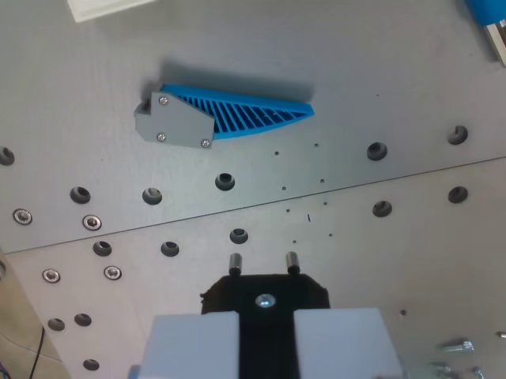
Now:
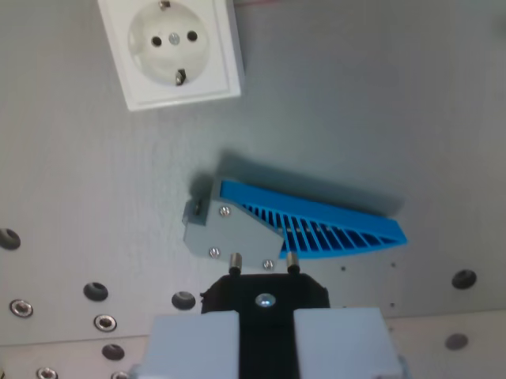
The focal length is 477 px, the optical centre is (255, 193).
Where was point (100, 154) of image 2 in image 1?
[65, 72]
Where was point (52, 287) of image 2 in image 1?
[44, 194]
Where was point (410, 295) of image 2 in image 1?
[335, 171]
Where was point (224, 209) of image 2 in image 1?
[163, 99]
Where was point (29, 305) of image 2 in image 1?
[29, 214]
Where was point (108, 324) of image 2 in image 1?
[94, 223]
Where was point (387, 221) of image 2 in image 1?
[300, 103]
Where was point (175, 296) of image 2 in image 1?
[144, 193]
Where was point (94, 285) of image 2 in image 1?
[78, 190]
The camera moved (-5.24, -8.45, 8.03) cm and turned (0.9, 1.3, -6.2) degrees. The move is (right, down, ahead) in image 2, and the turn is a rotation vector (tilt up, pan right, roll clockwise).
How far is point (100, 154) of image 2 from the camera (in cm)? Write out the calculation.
Same point in image 1: (65, 72)
Lens distortion: small
Without the rotation = (65, 72) rotated by (-0.9, -1.3, 6.2) degrees = (67, 58)
Shift in y = 58 - 154 = -96 px
Pixels from centre = 58 - 193 = -135 px
Depth = (focal length * move down - pixels from centre * move ahead) / shift = (477 * (-8.45) - (-135) * 8.03) / (-96) = (-4030.65 - (-1084.05)) / (-96) = -2946.6 / (-96) = 30.7 cm
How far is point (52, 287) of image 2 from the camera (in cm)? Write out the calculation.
Same point in image 1: (44, 194)
Lens distortion: small
Without the rotation = (44, 194) rotated by (-0.9, -1.3, 6.2) degrees = (32, 178)
Shift in y = 178 - 287 = -109 px
Pixels from centre = 178 - 193 = -15 px
Depth = (focal length * move down - pixels from centre * move ahead) / shift = (477 * (-8.45) - (-15) * 8.03) / (-109) = (-4030.65 - (-120.45)) / (-109) = -3910.2 / (-109) = 35.9 cm
